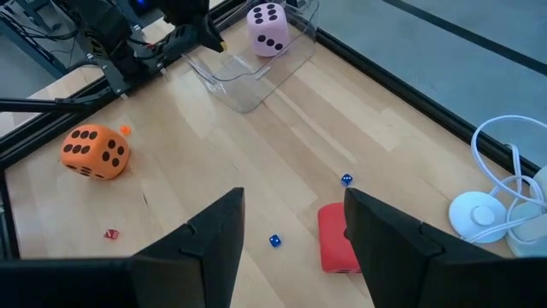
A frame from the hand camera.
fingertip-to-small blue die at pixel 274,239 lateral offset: Left 0.3 inches.
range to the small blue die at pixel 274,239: 16.5 inches.
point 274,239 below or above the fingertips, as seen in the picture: Below.
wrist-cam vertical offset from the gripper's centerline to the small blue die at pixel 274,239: Down 8.4 inches.
